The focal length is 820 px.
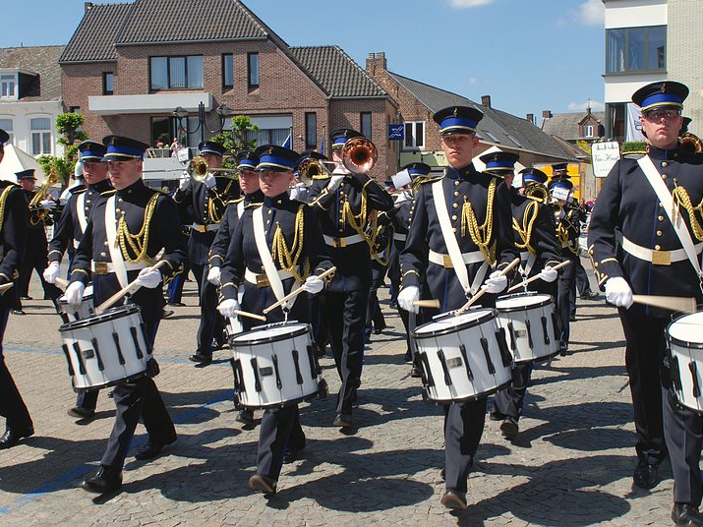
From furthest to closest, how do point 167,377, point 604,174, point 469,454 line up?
point 604,174
point 167,377
point 469,454

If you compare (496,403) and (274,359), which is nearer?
(274,359)

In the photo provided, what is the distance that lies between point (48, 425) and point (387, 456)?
2916 mm

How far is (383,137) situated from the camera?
43820mm

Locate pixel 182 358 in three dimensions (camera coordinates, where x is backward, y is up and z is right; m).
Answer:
(-9.52, -1.10, -1.96)

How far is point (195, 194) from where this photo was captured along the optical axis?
10.1 metres

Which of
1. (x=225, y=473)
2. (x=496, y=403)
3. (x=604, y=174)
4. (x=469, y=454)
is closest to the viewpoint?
(x=469, y=454)

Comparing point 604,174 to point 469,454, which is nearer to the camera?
point 469,454

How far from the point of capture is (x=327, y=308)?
6.97 meters

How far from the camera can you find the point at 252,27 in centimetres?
4288

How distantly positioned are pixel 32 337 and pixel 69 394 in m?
3.84

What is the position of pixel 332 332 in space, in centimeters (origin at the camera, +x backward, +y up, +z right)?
(-691, -58, -16)

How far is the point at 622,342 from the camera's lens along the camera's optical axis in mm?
10161

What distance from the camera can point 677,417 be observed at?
4.52 meters

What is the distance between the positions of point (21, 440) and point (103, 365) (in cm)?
190

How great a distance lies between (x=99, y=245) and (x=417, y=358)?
254 cm

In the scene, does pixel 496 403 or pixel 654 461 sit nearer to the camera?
pixel 654 461

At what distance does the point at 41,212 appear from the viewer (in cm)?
1417

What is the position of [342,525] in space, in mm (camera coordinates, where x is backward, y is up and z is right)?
(-4556, -1455, -49)

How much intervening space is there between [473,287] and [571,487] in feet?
4.52

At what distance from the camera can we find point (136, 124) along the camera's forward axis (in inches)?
1763

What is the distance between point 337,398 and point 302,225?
6.80ft

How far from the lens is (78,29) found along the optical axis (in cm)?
4759
